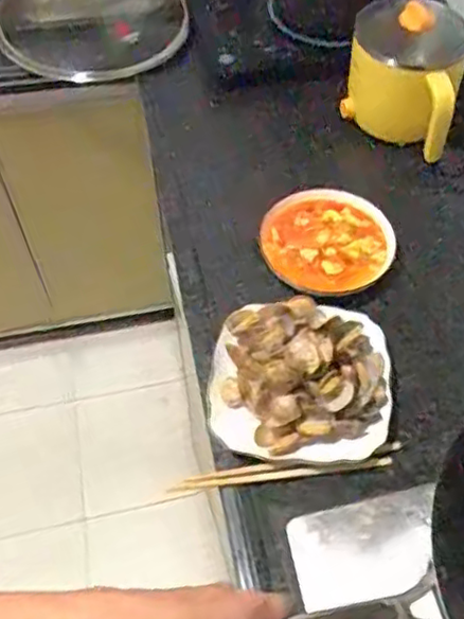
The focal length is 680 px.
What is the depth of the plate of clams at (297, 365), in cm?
74.0
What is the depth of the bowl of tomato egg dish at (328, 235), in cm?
87.2
